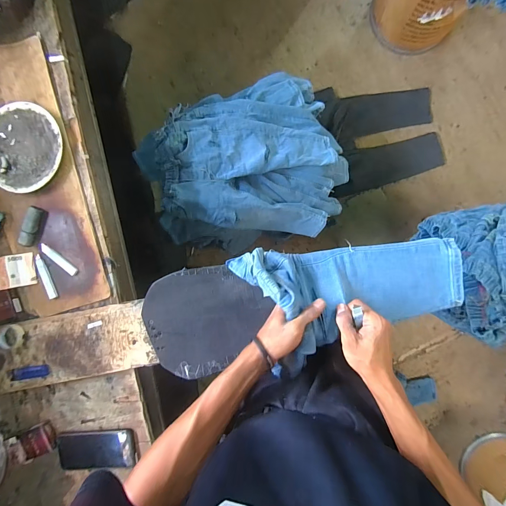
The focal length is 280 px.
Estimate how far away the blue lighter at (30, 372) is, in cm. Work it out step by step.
Endpoints: (10, 374), (50, 370)
Real size ≈ 8.0 cm
Apparent size = sqrt((50 - 10)^2 + (374 - 370)^2) = 40 px
Distance from the camera = focal length * real size / apparent size = 280 * 8.0 / 40 = 56.0 cm
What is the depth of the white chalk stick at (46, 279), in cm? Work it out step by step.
Endpoints: (36, 254), (54, 299)
Real size ≈ 9.7 cm
Apparent size = sqrt((54 - 36)^2 + (299 - 254)^2) = 48 px
Distance from the camera = focal length * real size / apparent size = 280 * 9.7 / 48 = 56.6 cm
